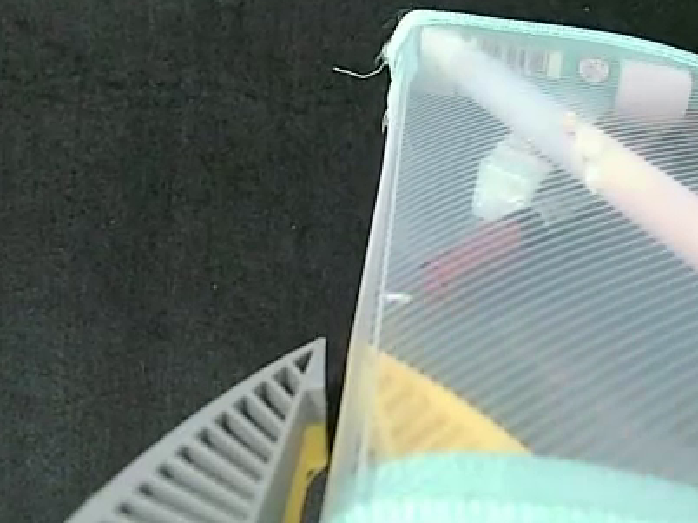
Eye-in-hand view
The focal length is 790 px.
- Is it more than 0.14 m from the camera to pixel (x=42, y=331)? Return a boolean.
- True
